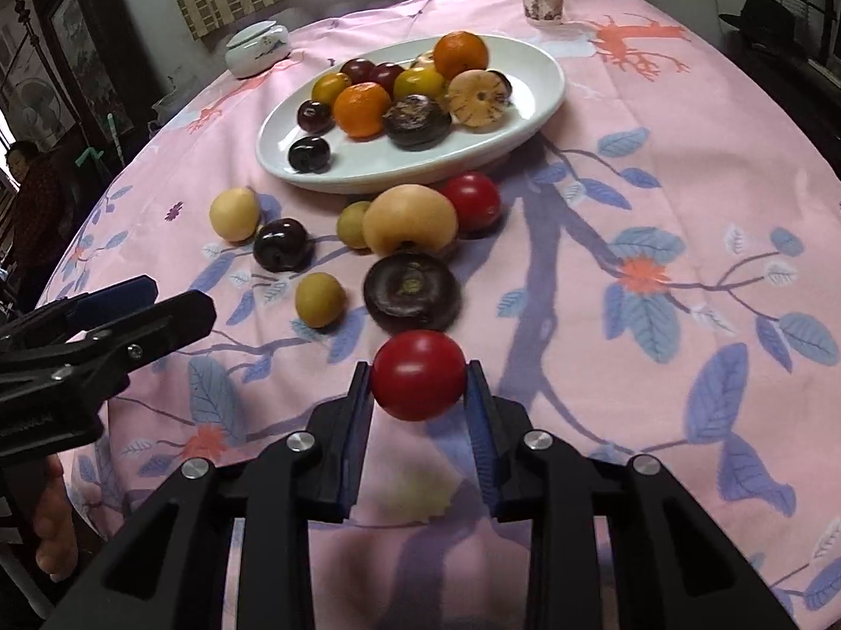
At a constant speed, which of the red tomato near (417,378) or the tan speckled fruit near (235,209) would the camera reach sooner if heading straight for it? the red tomato
Which side of the tan speckled fruit near (235,209) needs a block so the red tomato near (417,378) can't slide sideways into it, left or right, from the camera's view? right
Measuring x from the photo's centre, increasing to the left, is the tan speckled fruit near (235,209)'s horizontal error negative or positive? positive
